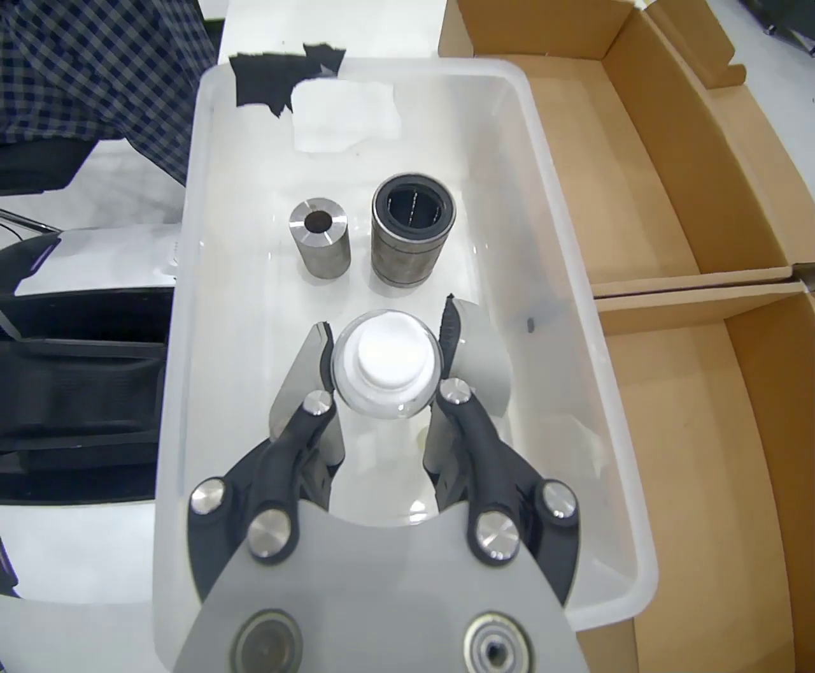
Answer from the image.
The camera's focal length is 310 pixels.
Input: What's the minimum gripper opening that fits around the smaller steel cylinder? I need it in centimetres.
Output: 3.6
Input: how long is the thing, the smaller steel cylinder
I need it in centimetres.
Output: 5.9
